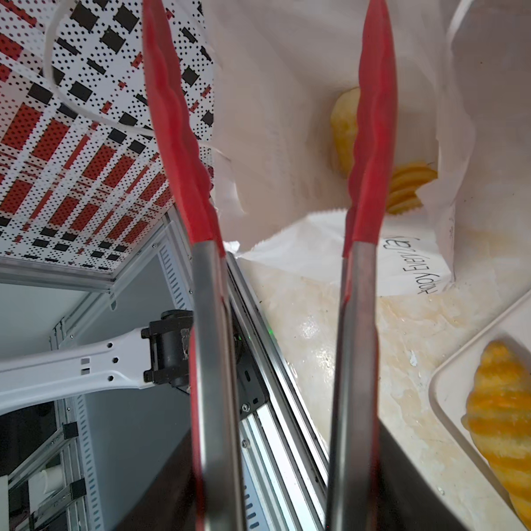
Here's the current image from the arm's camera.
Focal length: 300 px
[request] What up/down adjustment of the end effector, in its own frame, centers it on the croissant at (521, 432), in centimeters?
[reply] 14.6cm down
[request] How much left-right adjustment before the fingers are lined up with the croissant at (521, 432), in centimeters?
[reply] 20.1cm to the right
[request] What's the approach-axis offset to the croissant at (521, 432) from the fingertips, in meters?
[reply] 0.104m
